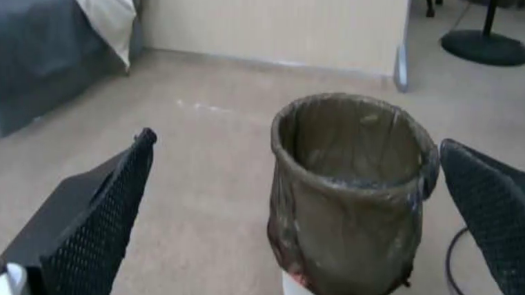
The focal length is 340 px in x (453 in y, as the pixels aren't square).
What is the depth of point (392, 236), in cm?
47.5
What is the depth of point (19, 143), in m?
1.007
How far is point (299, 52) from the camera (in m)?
1.546
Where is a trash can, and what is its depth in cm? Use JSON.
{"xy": [348, 218], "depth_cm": 45.5}
